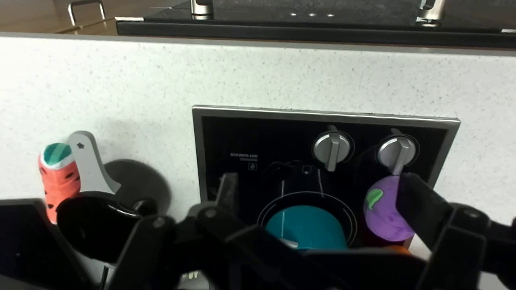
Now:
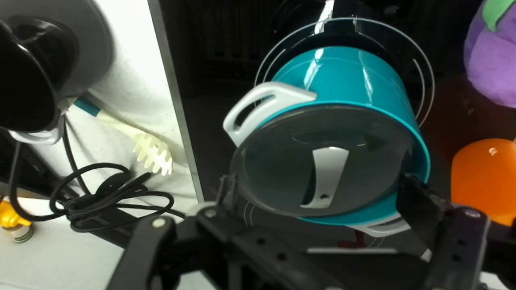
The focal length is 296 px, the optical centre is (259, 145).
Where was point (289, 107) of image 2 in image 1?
hidden
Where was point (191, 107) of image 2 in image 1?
hidden
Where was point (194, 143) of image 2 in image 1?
hidden
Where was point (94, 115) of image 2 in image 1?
hidden
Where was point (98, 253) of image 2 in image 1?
out of view
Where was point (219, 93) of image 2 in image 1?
hidden
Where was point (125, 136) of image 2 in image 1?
hidden
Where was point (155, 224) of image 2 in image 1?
on the gripper
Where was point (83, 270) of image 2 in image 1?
out of view
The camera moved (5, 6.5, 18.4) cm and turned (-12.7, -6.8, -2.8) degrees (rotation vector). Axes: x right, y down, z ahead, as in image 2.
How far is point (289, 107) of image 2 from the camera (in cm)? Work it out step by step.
Same point in image 1: hidden, so can't triangulate
Depth ≈ 15.7 cm
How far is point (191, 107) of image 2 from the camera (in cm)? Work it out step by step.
Same point in image 1: hidden, so can't triangulate
Depth ≈ 28.4 cm
